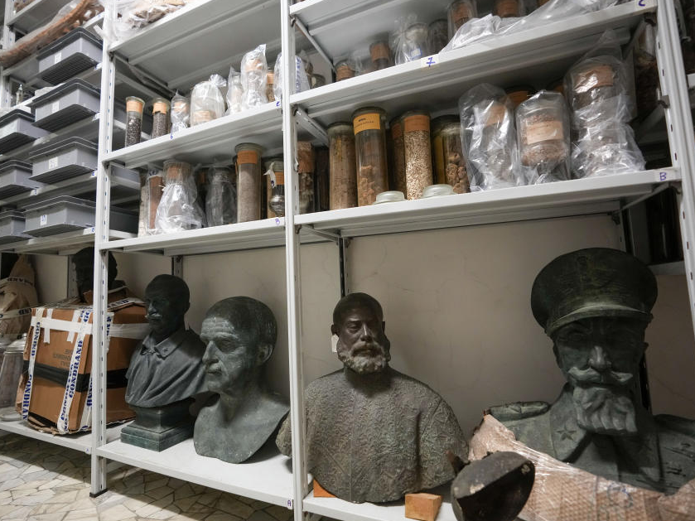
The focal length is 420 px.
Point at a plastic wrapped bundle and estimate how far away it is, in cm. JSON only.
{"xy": [489, 138], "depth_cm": 116.2}
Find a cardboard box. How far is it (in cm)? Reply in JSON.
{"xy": [73, 364], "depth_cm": 178.5}
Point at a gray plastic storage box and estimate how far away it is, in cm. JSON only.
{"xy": [72, 216], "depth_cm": 173.0}
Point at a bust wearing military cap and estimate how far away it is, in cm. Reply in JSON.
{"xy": [604, 378], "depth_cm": 100.8}
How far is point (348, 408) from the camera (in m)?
1.276
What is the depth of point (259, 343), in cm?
157.1
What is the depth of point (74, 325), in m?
1.831
